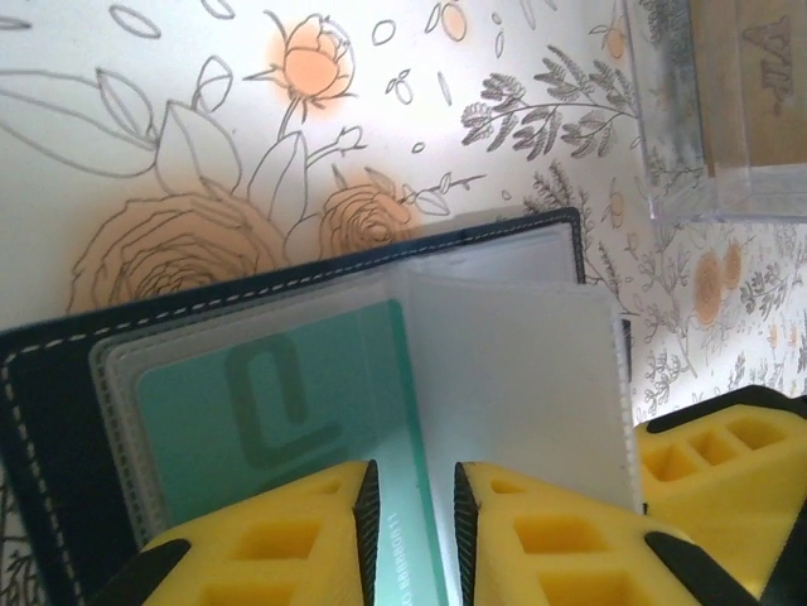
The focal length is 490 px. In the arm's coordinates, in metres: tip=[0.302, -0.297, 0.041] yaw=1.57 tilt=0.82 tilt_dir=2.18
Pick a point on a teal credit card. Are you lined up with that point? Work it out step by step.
Teal credit card: at (214, 429)
Going straight down, the gripper lands at: (372, 464)
Error right in the image: about -0.033 m
Error up in the image: about 0.014 m
Image right, in the arm's axes = (cos(yaw), sin(yaw)) = (cos(1.57), sin(1.57)) = (0.001, 1.000)
Image up, in the arm's axes = (-sin(yaw), cos(yaw)) = (-1.000, 0.001)
Move = error right * image right + error up * image up = -0.033 * (0.001, 1.000) + 0.014 * (-1.000, 0.001) = (-0.014, -0.033) m
Target = tip + move = (0.302, -0.297) + (-0.014, -0.033) = (0.288, -0.330) m
Length of the move = sqrt((-0.014)^2 + (-0.033)^2) = 0.036 m
Lined up (within 0.02 m)? 0.036 >= 0.02, so no
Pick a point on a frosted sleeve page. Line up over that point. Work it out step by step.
Frosted sleeve page: at (517, 379)
Going straight down, the gripper lands at: (372, 464)
Error right in the image: about 0.009 m
Error up in the image: about 0.021 m
Image right, in the arm's axes = (cos(yaw), sin(yaw)) = (cos(1.57), sin(1.57)) = (0.001, 1.000)
Image up, in the arm's axes = (-sin(yaw), cos(yaw)) = (-1.000, 0.001)
Move = error right * image right + error up * image up = 0.009 * (0.001, 1.000) + 0.021 * (-1.000, 0.001) = (-0.021, 0.009) m
Target = tip + move = (0.302, -0.297) + (-0.021, 0.009) = (0.281, -0.288) m
Length of the move = sqrt((-0.021)^2 + 0.009^2) = 0.023 m
Lined up before the move (within 0.02 m)? 0.023 >= 0.02, so no
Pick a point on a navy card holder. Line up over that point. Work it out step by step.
Navy card holder: at (51, 417)
Going straight down, the gripper lands at: (372, 464)
Error right in the image: about -0.055 m
Error up in the image: about 0.019 m
Image right, in the arm's axes = (cos(yaw), sin(yaw)) = (cos(1.57), sin(1.57)) = (0.001, 1.000)
Image up, in the arm's axes = (-sin(yaw), cos(yaw)) = (-1.000, 0.001)
Move = error right * image right + error up * image up = -0.055 * (0.001, 1.000) + 0.019 * (-1.000, 0.001) = (-0.019, -0.055) m
Target = tip + move = (0.302, -0.297) + (-0.019, -0.055) = (0.283, -0.352) m
Length of the move = sqrt((-0.019)^2 + (-0.055)^2) = 0.058 m
Lined up before the move (within 0.02 m)? 0.058 >= 0.02, so no
